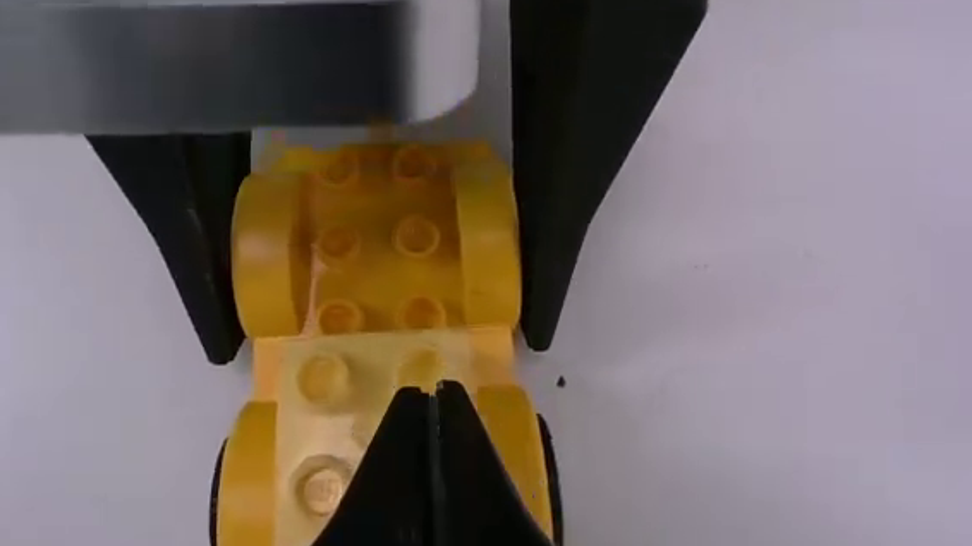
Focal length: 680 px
Input: Sideways adjustment for the pale yellow block at <373, 394>?
Output: 0.010 meters to the left
Input: How far must the end effector move forward until its tips are level with the pale yellow block at <373, 394>?
Output: 0.024 meters
